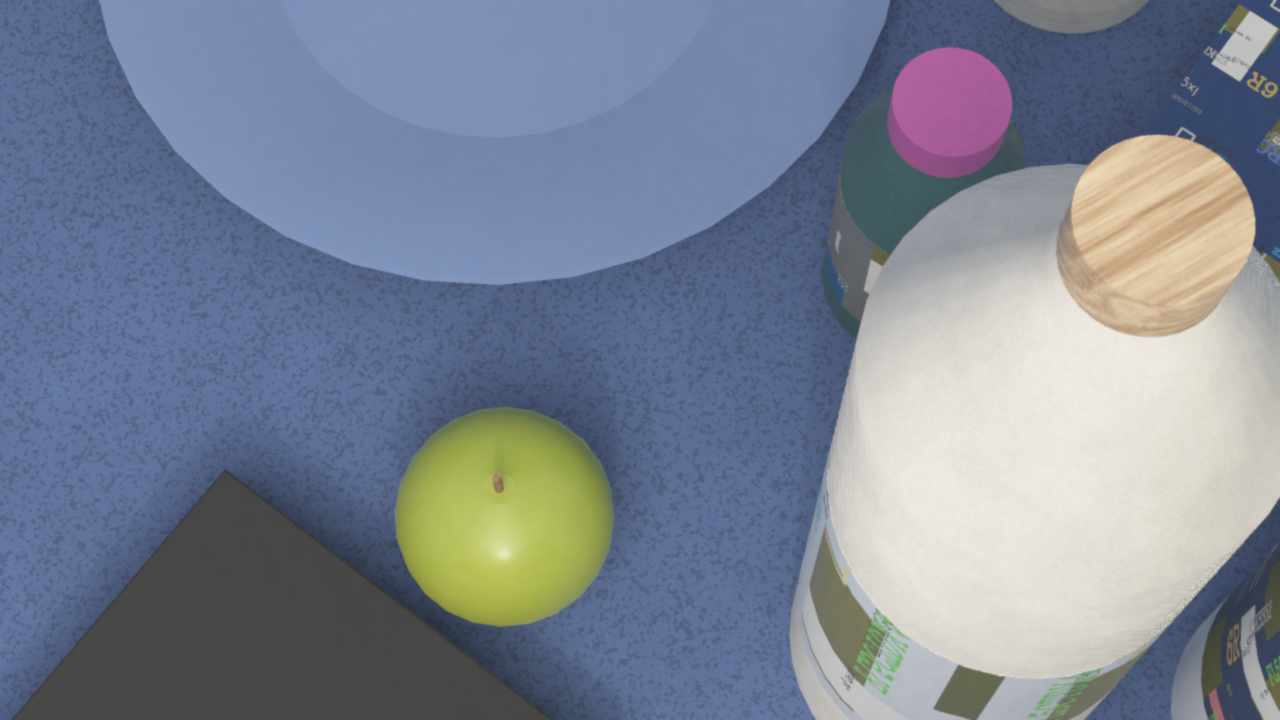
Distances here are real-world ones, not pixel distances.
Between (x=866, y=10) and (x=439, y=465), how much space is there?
199 mm

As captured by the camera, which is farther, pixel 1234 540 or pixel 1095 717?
pixel 1095 717

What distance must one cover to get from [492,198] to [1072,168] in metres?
0.28

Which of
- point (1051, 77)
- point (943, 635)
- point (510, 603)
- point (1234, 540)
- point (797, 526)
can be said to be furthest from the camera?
point (1051, 77)

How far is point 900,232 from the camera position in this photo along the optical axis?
2.109ft

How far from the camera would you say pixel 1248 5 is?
72.2 centimetres

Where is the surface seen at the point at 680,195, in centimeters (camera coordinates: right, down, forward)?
(1.2, -4.8, 72.5)

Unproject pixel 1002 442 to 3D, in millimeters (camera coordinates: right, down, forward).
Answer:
(66, 15, 445)

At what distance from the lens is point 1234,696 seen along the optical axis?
24.39 inches

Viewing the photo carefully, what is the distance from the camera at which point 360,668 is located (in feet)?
2.19

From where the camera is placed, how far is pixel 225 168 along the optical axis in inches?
28.59

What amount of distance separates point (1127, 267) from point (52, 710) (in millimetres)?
370

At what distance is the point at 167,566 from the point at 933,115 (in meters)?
0.24

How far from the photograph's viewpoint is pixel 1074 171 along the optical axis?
47.5 centimetres

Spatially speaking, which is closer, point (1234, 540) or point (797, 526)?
point (1234, 540)

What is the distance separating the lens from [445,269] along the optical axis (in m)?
0.71

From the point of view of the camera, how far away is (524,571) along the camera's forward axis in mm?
654

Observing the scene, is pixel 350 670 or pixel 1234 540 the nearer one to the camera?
pixel 1234 540

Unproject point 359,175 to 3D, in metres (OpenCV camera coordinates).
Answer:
(-0.083, -0.055, 0.731)

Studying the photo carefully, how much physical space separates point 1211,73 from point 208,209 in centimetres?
29.9

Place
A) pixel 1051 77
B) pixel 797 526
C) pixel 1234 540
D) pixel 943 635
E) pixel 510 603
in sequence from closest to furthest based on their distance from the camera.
pixel 1234 540 → pixel 943 635 → pixel 510 603 → pixel 797 526 → pixel 1051 77

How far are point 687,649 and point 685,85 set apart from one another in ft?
0.56

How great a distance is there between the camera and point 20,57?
757 millimetres
